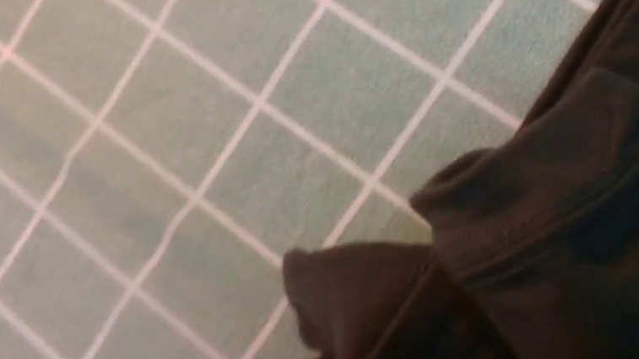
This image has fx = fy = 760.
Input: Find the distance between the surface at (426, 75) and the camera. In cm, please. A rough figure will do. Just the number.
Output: 23
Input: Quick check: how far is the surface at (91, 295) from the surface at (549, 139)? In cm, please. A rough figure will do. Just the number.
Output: 16
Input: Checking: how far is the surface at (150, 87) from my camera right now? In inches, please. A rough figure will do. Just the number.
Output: 10
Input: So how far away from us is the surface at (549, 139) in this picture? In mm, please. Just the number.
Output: 205
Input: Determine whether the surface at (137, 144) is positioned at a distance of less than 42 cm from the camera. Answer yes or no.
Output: yes
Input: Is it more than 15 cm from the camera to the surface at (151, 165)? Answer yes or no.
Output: yes
